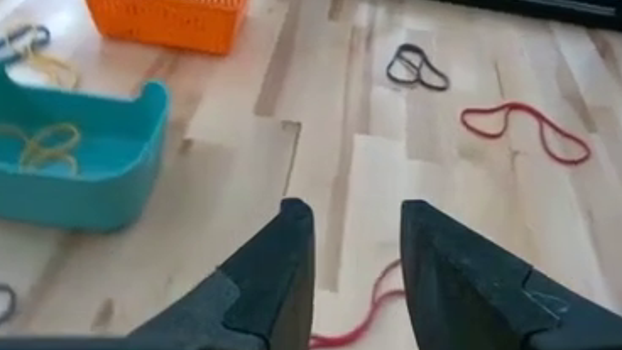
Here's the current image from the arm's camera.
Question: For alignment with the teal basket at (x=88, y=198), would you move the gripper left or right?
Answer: My answer: left.

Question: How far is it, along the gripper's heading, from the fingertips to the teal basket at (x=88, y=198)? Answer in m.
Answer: Estimated 0.182 metres.

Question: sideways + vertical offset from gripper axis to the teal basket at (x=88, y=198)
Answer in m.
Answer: Move 0.137 metres to the left and 0.090 metres down.

